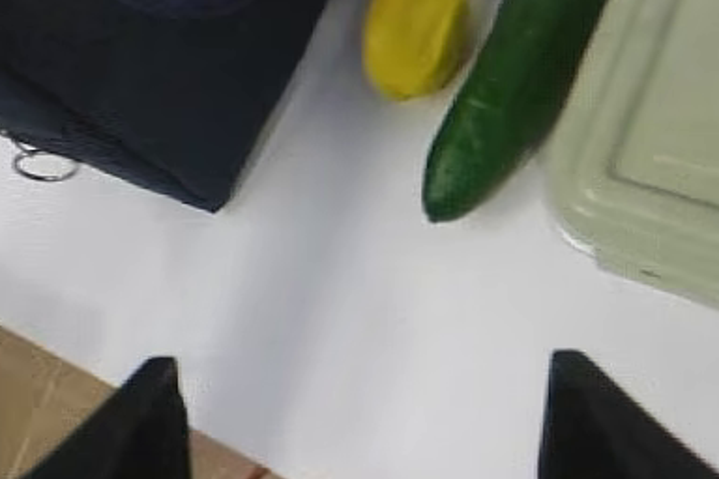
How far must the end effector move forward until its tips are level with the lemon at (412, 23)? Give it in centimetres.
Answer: Close to 29.9 centimetres.
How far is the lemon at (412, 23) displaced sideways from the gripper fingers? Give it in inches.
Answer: Should be 1.2 inches right.
